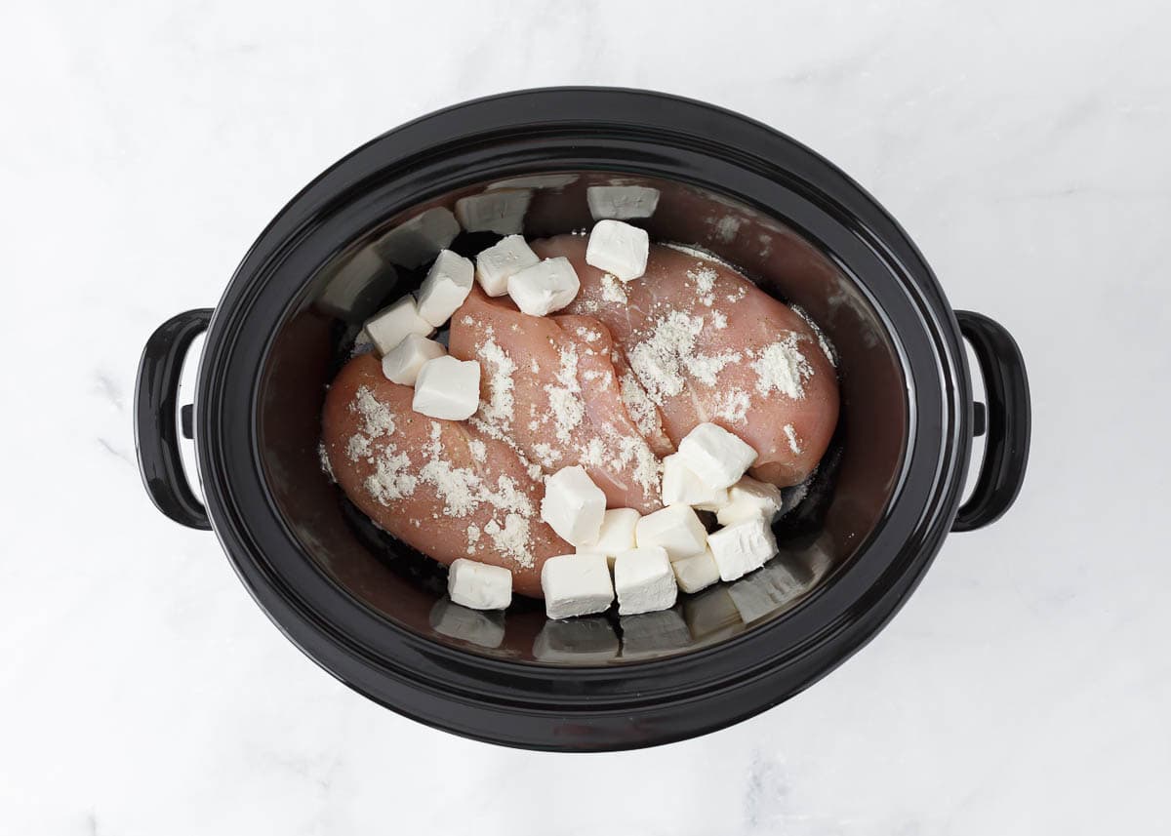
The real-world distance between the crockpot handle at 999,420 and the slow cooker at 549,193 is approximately 234 mm.
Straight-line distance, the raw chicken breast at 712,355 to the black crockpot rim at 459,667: 197 mm.
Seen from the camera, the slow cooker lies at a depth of 610 mm.
